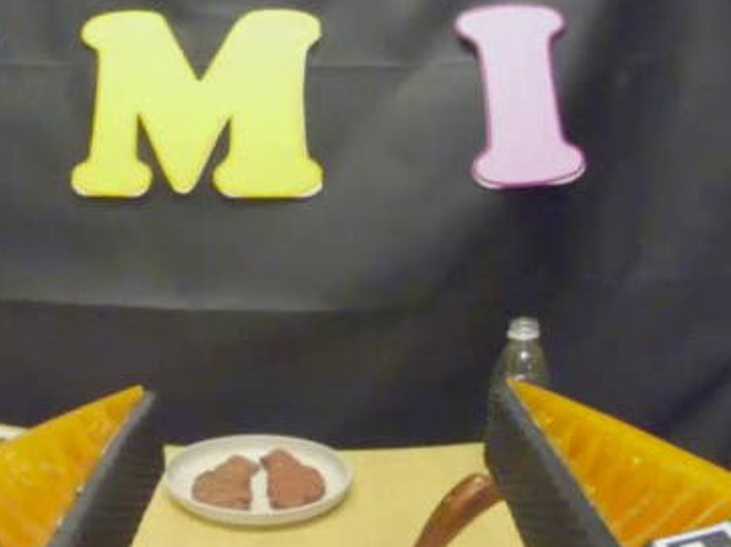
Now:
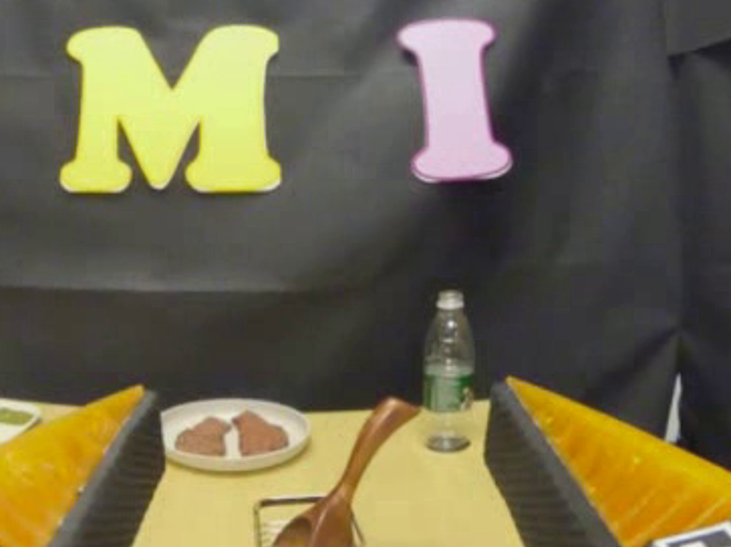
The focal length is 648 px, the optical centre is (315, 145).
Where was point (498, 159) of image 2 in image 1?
[570, 163]
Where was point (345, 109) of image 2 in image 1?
[395, 104]
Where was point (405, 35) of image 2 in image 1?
[463, 22]
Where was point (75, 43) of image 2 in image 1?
[92, 28]
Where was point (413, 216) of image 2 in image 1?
[473, 226]
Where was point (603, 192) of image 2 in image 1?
[680, 199]
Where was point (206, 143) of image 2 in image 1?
[237, 142]
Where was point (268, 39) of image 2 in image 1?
[309, 25]
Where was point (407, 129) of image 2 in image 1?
[467, 128]
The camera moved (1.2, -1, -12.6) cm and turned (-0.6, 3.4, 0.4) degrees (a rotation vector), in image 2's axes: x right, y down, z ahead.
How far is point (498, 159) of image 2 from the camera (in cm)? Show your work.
Same point in image 1: (570, 163)
Lens distortion: too large to triangulate
Depth ≈ 101.3 cm
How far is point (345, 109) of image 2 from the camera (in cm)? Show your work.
Same point in image 1: (395, 104)
Lens distortion: small
With the camera's turn undone = (395, 104) rotated by (0.6, -3.4, -0.4) degrees = (356, 97)
Disparity in y = 97 - 109 = -12 px
Pixels from centre = 97 - 145 = -48 px
Depth = (focal length · move down - pixels from centre · move ahead) / disparity = (648 · (-1) - (-48) · (-12.6)) / (-12) = (-648 - 604.8) / (-12) = -1252.8 / (-12) = 104.4 cm
